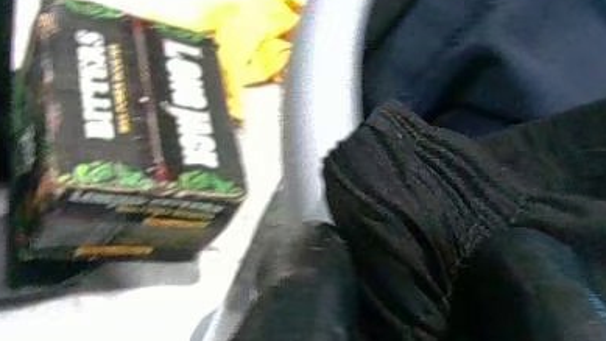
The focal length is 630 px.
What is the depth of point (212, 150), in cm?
69.1
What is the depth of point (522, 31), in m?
0.21
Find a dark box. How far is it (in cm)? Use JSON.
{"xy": [126, 170], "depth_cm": 61.5}
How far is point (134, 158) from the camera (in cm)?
62.7
